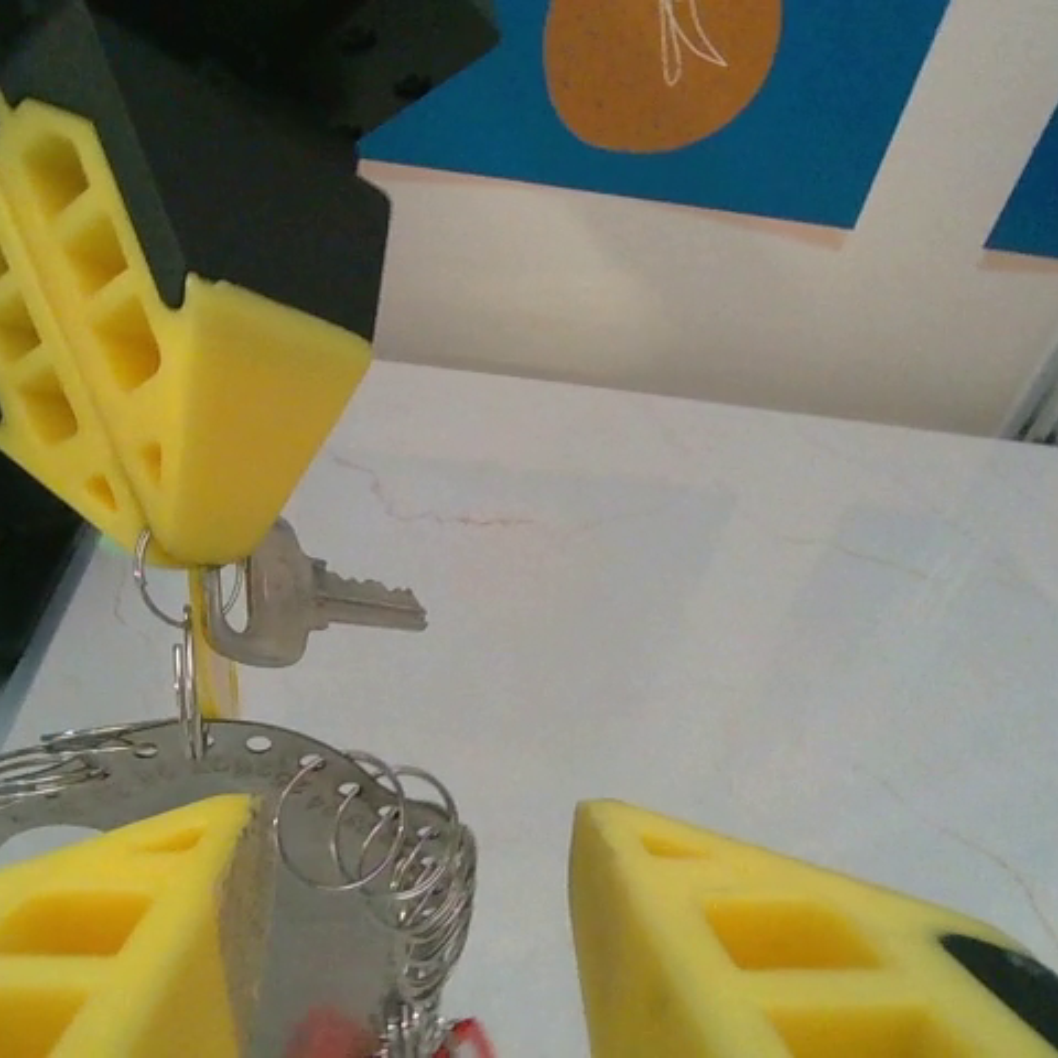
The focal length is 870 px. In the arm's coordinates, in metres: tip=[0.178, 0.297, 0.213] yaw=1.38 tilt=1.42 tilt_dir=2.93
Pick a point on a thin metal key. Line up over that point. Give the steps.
Thin metal key: pixel (298, 596)
Spot straight below the gripper: below the picture
Offset right in the picture ≈ -0.018 m
Offset up in the picture ≈ 0.046 m
Picture right, in the arm's axes = (cos(yaw), sin(yaw)) = (cos(1.38), sin(1.38)) = (0.190, 0.982)
Picture up, in the arm's axes = (-sin(yaw), cos(yaw)) = (-0.982, 0.190)
Move = offset right * picture right + offset up * picture up = -0.018 * (0.190, 0.982) + 0.046 * (-0.982, 0.190) = (-0.049, -0.009) m
New position = tip + move = (0.178, 0.297) + (-0.049, -0.009) = (0.129, 0.288) m
Length of the move = sqrt((-0.049)^2 + (-0.009)^2) = 0.050 m
Already lined up (within 0.02 m)? 0.050 >= 0.02, so no
